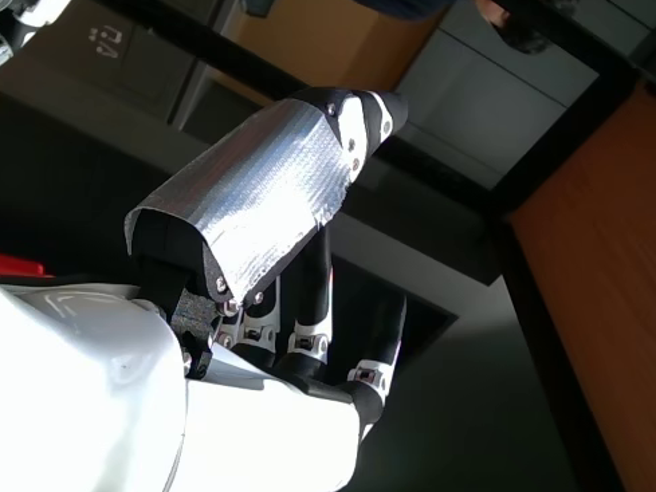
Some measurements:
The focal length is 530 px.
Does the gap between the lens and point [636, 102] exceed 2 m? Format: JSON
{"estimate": false}
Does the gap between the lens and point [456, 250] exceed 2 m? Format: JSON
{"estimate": true}
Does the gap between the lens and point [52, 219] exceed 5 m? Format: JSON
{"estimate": false}
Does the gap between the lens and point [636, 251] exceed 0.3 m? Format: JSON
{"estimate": true}
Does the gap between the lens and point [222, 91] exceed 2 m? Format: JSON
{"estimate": true}
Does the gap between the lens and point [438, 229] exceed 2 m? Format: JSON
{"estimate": true}
